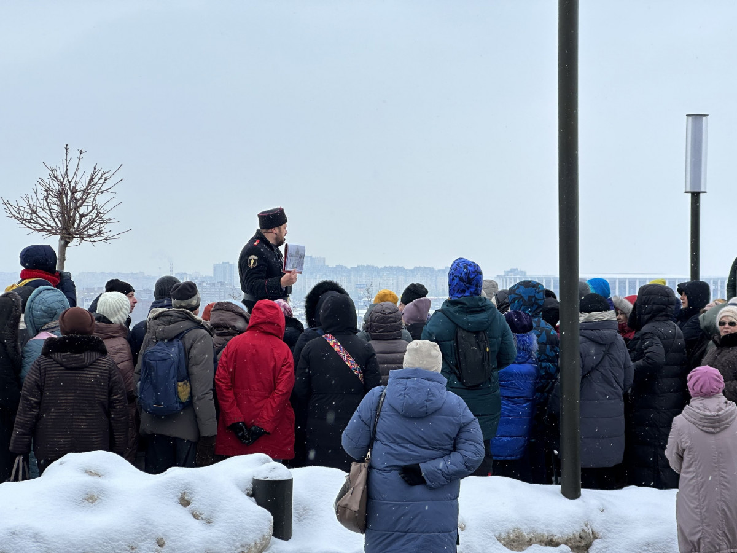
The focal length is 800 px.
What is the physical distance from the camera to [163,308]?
262 inches

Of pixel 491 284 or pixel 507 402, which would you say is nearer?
pixel 507 402

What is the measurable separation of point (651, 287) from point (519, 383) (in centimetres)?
140

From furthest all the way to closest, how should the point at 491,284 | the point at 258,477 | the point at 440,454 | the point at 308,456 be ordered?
the point at 491,284
the point at 308,456
the point at 258,477
the point at 440,454

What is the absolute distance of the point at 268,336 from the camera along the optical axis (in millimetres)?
6270

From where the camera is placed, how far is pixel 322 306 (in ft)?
20.6

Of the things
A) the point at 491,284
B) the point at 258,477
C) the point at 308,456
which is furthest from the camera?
the point at 491,284

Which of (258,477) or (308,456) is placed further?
(308,456)

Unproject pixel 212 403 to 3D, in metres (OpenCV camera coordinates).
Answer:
(-1.19, 0.97, 6.14)

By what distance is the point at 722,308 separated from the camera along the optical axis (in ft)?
20.7

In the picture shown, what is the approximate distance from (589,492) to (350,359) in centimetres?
222

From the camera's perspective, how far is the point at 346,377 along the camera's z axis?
6.10 metres

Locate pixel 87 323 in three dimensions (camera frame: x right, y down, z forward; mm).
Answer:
(-2002, 335, 5730)

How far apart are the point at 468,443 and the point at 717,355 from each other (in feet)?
9.60

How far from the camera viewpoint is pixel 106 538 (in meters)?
4.68

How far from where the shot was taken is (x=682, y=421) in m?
5.47

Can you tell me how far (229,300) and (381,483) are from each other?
2939 mm

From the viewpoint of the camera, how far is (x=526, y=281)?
662 cm

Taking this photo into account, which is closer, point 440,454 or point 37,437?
point 440,454

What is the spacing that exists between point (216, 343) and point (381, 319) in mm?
1370

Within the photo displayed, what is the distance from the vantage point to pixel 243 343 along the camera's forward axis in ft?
20.4

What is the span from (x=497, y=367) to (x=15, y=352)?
3.64 m

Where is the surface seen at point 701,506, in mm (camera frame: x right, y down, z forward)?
(2225, 1536, 5371)
